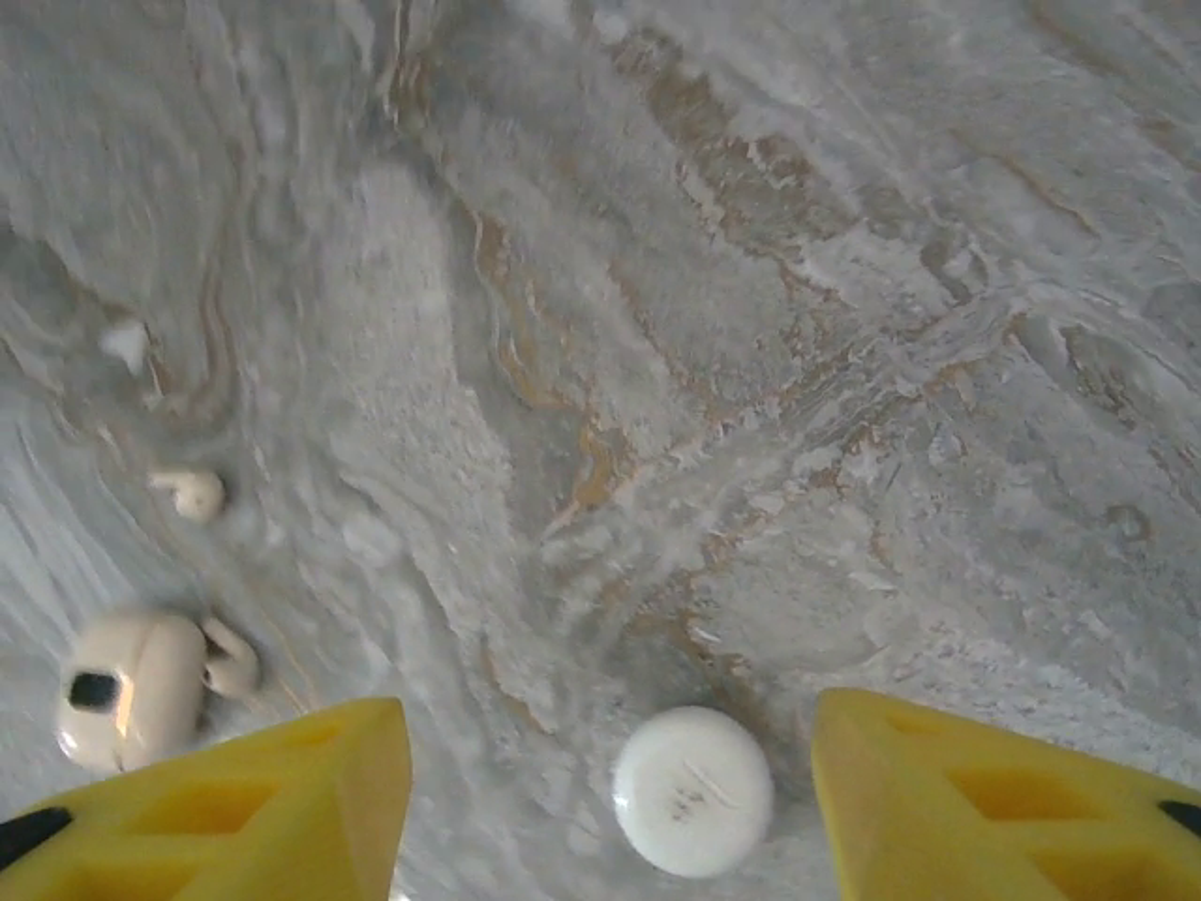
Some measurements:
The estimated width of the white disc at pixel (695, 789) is 4.8 centimetres.
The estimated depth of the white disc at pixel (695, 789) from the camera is 22.0 centimetres.
